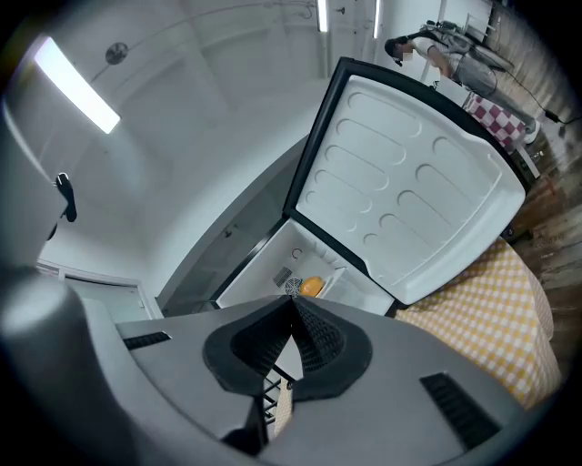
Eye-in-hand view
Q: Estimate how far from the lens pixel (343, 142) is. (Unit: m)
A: approximately 0.251 m
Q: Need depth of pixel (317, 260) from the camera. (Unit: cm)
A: approximately 59.9 cm
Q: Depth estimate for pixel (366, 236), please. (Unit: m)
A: approximately 0.305 m
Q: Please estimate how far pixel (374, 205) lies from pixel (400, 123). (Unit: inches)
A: approximately 6.7 in
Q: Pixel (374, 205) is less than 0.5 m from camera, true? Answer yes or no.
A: yes
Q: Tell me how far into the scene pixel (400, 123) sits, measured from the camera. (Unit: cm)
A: approximately 16.8 cm
